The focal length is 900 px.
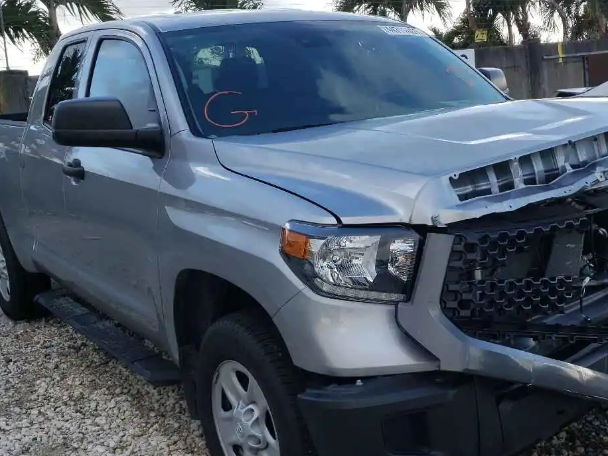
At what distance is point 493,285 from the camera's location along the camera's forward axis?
2.87 m

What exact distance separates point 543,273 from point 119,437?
245cm

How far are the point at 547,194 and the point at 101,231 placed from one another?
2321 mm

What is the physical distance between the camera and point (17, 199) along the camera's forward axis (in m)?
5.73

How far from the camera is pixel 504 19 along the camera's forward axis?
2396 cm

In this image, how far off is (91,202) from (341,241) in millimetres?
2022

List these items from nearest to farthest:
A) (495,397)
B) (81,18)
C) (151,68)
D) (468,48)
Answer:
(495,397) < (151,68) < (81,18) < (468,48)

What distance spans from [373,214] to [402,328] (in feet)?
1.20

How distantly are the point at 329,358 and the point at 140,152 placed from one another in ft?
5.15

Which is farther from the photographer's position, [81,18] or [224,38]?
[81,18]

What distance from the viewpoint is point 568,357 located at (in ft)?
10.0

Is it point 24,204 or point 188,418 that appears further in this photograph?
point 24,204

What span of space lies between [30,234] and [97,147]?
160 centimetres

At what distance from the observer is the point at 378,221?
9.10 feet

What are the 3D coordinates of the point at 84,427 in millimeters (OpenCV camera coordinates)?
(-1135, 1038, 4698)

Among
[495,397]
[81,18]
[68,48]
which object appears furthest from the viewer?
[81,18]

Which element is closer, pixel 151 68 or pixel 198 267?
pixel 198 267

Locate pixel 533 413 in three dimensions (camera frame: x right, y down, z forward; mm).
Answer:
(755, 608, 2875)

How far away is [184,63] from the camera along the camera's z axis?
4021mm

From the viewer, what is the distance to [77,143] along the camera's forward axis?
3.75m

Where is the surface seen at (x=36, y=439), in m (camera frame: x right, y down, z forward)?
(-1.35, 1.07, 4.62)

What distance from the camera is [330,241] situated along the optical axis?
280cm

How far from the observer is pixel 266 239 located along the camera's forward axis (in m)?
3.00
